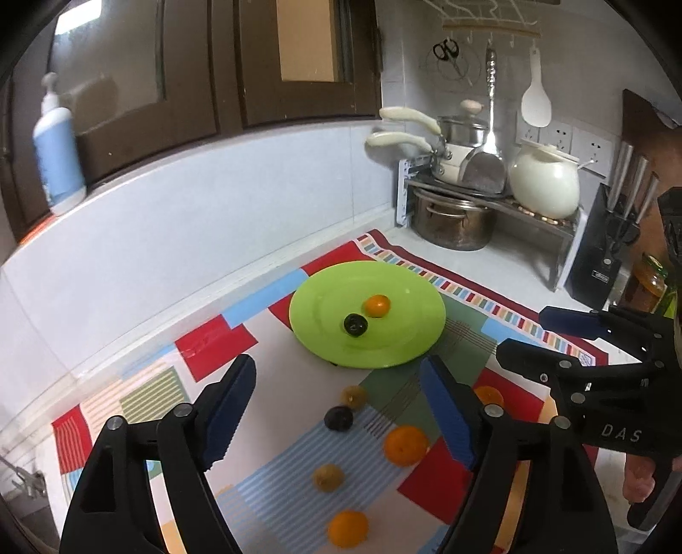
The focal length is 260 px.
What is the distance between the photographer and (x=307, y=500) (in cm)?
18.4

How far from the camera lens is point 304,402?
273 millimetres

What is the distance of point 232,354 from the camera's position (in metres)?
0.330

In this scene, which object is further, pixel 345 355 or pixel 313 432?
pixel 345 355

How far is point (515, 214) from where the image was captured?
38.7 centimetres

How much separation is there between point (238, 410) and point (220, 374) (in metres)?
0.252

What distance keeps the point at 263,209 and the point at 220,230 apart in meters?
0.074

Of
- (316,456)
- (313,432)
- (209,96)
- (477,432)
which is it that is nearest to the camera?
(477,432)

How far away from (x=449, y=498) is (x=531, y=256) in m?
0.554

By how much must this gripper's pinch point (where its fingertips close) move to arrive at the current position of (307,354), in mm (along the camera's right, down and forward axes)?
(-40, 49, 200)

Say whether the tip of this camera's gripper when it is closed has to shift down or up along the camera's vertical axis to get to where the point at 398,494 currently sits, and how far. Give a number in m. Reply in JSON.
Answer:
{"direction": "down", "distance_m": 0.156}

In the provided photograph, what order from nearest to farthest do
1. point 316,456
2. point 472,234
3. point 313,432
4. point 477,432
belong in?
1. point 477,432
2. point 316,456
3. point 313,432
4. point 472,234

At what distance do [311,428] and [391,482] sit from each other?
0.101 metres

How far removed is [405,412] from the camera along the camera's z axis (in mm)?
256

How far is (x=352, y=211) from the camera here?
0.515 metres

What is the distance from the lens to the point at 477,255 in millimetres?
503

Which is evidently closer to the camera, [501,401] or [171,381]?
[501,401]

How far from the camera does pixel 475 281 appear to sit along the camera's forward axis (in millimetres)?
434

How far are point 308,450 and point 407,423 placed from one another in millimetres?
107

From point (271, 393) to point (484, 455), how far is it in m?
0.270

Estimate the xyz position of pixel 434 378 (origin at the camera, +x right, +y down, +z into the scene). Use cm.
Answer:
(3.9, 3.6, 9.7)

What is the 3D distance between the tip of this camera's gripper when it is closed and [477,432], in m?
0.081

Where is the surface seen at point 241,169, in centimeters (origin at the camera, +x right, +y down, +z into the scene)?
(-13.4, -16.6, 31.8)

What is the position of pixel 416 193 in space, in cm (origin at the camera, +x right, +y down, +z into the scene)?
(16.6, -20.4, 51.4)

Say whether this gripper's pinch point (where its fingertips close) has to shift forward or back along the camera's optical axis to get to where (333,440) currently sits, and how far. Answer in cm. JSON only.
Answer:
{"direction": "forward", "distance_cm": 10.5}

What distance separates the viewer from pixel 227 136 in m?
0.332

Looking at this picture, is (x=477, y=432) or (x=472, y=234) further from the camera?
(x=472, y=234)
